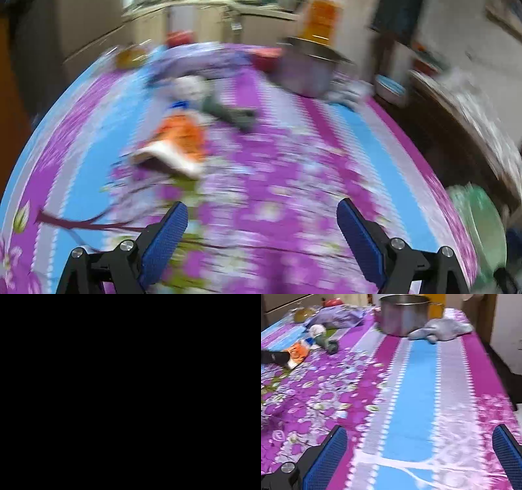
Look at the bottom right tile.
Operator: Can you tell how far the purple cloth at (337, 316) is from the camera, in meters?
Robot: Roughly 0.528 m.
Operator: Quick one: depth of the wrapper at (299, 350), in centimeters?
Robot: It's about 38.2 cm away.
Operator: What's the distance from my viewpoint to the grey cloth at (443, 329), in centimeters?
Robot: 46.5 cm from the camera.
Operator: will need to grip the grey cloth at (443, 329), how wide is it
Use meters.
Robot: I'd estimate 0.056 m.
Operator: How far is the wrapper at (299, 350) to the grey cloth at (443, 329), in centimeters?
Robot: ~34.4 cm
